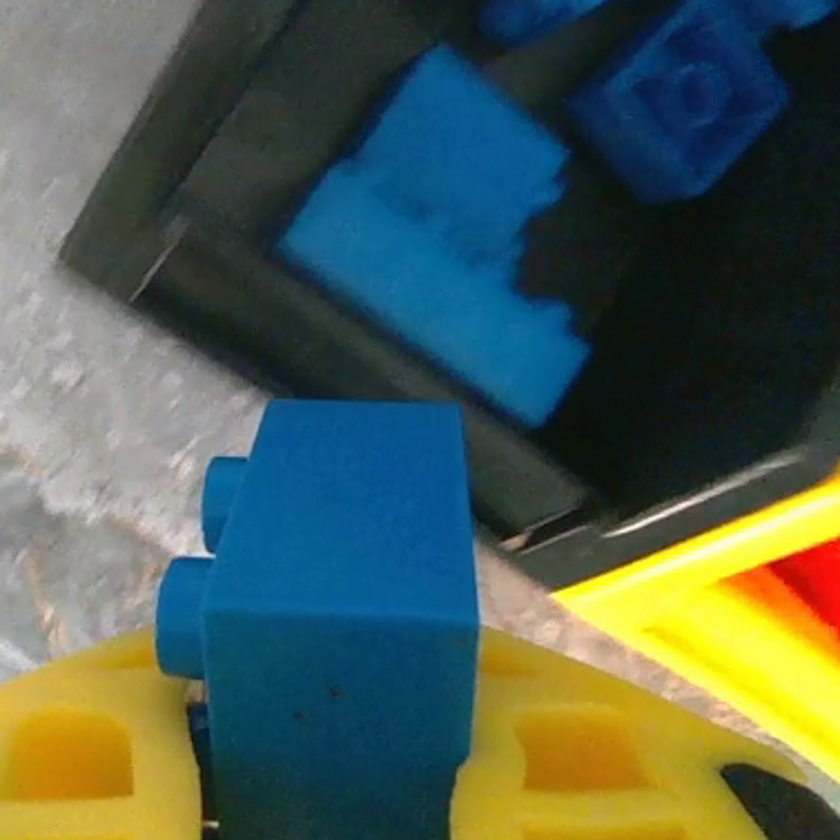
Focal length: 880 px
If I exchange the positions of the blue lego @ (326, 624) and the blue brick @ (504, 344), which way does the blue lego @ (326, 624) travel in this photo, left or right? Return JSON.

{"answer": "right"}

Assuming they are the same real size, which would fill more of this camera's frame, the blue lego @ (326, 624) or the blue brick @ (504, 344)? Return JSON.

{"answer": "the blue lego"}

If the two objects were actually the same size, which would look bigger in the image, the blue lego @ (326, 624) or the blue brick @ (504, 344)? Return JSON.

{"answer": "the blue lego"}

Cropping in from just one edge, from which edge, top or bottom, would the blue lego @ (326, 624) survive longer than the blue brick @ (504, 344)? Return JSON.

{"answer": "top"}

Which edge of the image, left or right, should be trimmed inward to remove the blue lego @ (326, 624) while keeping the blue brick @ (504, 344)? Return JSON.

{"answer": "left"}

